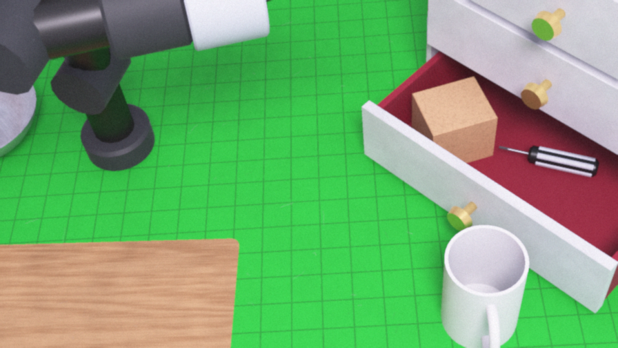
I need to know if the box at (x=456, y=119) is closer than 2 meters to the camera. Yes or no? Yes.
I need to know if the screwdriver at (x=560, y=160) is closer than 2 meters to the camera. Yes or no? Yes.
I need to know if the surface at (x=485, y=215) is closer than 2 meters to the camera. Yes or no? Yes.
